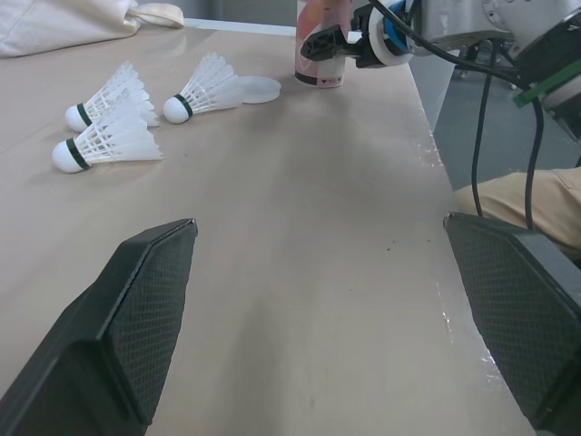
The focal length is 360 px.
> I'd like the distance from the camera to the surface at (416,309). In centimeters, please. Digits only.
19.3
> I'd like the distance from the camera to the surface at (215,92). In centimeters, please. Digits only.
36.0
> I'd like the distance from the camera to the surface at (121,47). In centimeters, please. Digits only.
57.2
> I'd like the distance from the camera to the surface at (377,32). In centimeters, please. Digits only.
34.5
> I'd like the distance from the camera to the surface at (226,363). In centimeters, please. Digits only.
16.2
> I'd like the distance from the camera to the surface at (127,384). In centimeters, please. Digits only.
6.1
